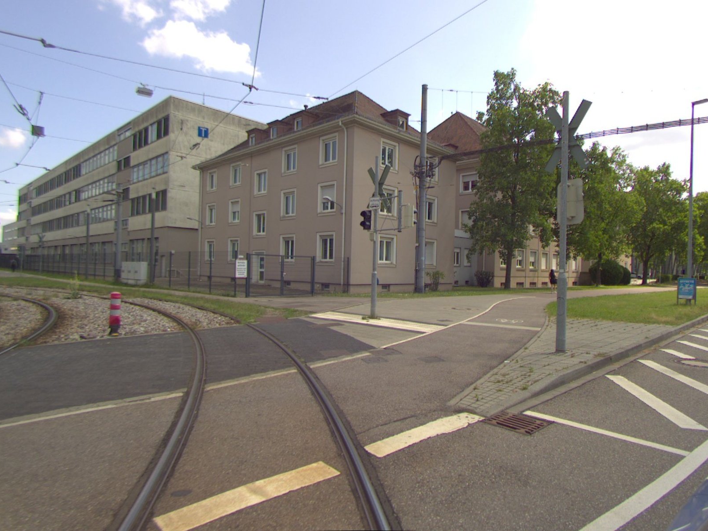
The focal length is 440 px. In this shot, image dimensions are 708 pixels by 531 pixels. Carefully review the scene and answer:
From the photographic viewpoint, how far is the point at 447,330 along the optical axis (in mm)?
9909

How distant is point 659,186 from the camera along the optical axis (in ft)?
186

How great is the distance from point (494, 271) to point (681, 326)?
30.6m

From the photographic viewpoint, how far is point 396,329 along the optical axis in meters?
10.0

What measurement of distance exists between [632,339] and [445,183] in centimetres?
2479

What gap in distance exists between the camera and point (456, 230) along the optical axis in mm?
39535

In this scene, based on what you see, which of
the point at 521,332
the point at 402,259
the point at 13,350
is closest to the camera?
the point at 13,350

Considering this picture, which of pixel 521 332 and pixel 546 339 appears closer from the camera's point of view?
pixel 546 339

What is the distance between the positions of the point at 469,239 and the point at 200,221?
81.2ft

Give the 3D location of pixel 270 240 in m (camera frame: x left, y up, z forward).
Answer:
(5.97, 1.69, 31.80)

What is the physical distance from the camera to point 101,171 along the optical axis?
201 feet

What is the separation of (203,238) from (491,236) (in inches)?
968

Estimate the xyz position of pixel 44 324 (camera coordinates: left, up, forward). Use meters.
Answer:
(6.98, -1.27, 10.16)

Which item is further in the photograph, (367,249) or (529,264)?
(529,264)

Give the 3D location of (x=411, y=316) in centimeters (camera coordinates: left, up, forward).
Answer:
(-168, -142, 1263)

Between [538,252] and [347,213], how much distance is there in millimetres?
30604

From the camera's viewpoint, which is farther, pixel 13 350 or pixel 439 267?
pixel 439 267

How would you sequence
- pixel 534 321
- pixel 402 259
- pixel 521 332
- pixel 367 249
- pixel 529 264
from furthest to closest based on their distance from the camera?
pixel 529 264, pixel 402 259, pixel 367 249, pixel 534 321, pixel 521 332

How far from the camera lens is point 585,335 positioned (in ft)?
31.1

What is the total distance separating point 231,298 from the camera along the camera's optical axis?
1752 centimetres

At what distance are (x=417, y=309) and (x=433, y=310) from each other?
0.63 metres

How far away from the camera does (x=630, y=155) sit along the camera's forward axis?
152ft

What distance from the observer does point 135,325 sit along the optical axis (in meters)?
10.2
